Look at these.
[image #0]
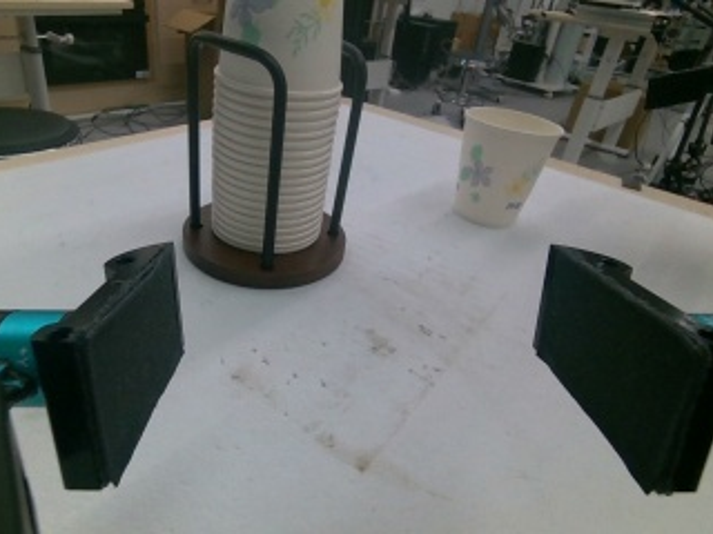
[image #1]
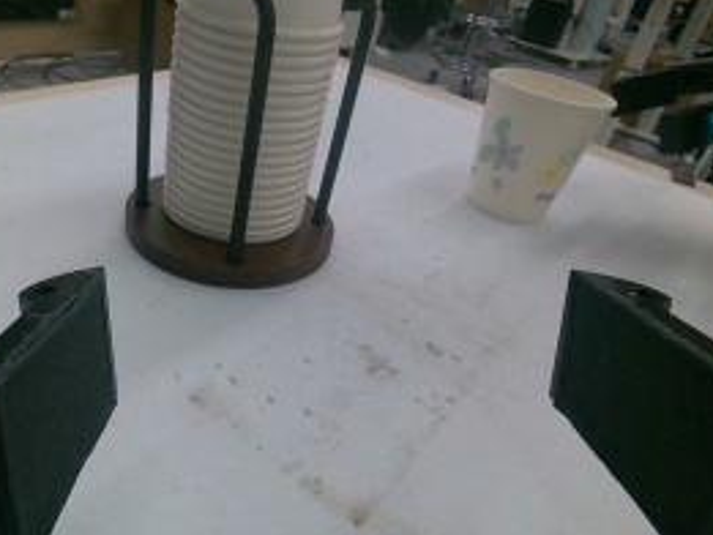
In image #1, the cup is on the right.
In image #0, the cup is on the right.
